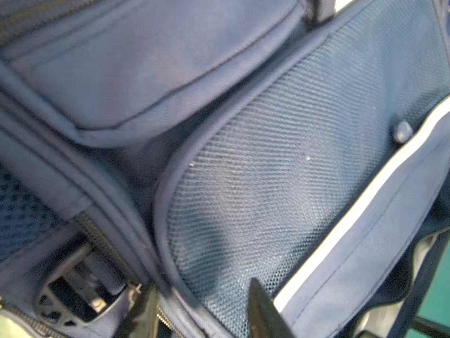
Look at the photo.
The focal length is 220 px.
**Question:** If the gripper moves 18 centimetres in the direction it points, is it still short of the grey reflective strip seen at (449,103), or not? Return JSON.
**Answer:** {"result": false}

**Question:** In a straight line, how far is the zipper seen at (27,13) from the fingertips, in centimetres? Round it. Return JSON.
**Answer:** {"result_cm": 10}

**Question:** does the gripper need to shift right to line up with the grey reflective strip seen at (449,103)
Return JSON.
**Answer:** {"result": true}

